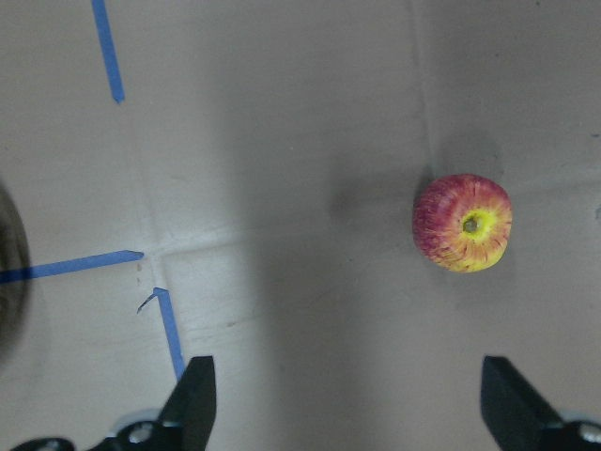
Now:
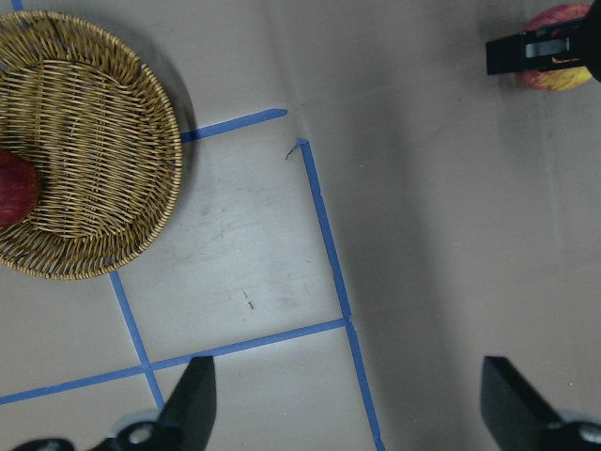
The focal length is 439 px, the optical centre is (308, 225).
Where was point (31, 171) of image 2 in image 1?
out of view
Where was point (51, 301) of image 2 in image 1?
out of view
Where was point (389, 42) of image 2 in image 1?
[268, 187]
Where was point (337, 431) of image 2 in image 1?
out of view
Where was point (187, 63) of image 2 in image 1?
[21, 189]
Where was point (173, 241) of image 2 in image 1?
out of view
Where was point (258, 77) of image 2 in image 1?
[108, 213]
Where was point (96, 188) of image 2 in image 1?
out of view
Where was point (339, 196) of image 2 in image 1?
[203, 358]
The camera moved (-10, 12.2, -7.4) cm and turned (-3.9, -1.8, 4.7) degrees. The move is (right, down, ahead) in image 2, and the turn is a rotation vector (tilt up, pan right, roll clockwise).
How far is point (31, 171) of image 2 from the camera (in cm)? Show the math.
In image 1: out of view, so can't triangulate
Depth by eye ≈ 41.9 cm
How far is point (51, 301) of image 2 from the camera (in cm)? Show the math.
In image 1: out of view, so can't triangulate
Depth by eye ≈ 47.6 cm
